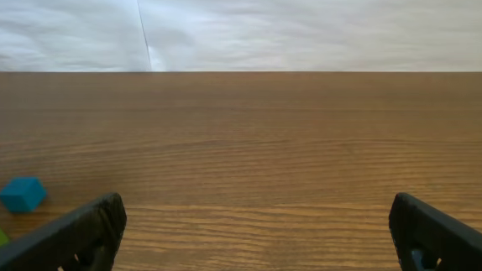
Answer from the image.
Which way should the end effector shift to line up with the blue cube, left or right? left
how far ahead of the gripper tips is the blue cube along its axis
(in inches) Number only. 6
